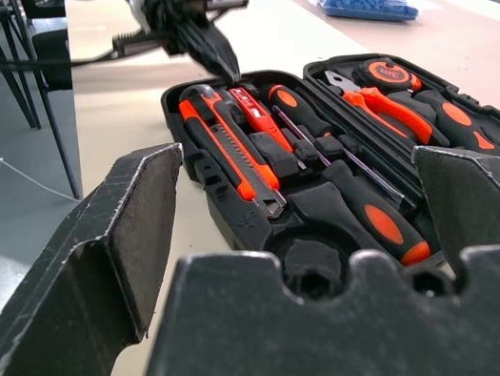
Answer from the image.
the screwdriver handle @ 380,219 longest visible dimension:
0.090 m
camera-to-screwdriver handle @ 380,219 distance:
0.239 m
